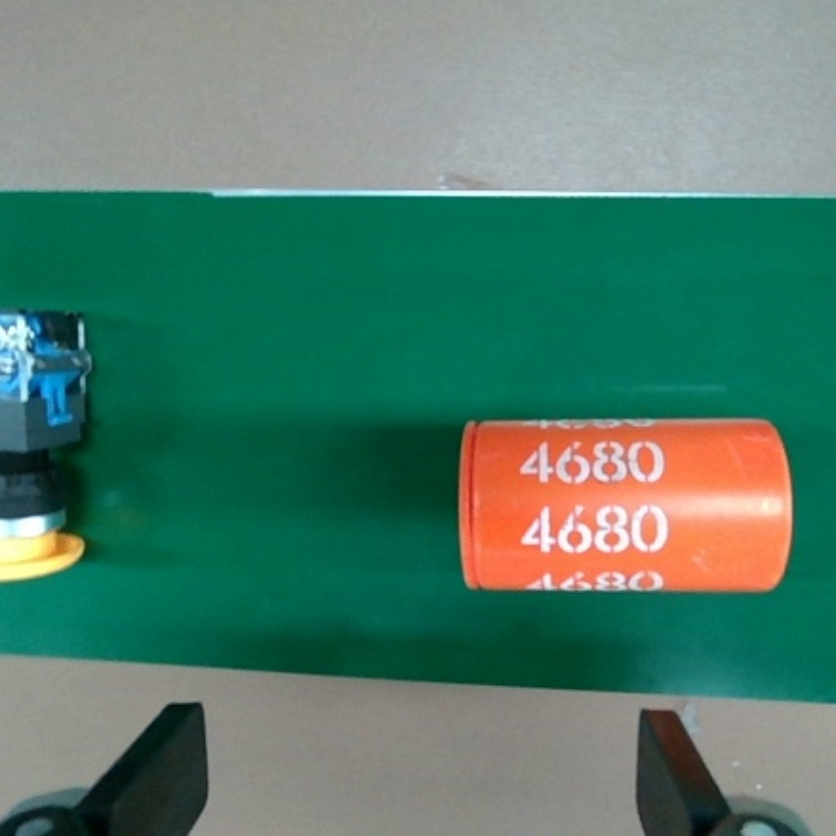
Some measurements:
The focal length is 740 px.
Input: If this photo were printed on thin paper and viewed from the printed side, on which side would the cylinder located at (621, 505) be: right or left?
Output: Right
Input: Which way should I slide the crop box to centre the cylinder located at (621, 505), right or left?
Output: Right
